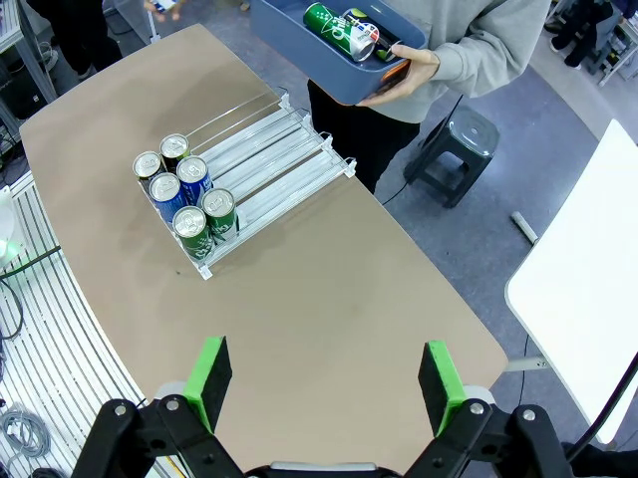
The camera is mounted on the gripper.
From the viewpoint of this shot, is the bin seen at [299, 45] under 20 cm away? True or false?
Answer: False.
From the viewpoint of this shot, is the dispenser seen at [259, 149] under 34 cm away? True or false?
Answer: False.
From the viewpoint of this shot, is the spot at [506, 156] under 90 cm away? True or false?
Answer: False.
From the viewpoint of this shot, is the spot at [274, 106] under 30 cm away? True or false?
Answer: False.
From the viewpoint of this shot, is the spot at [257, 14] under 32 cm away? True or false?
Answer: False.
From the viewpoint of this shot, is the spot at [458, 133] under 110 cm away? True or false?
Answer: False.
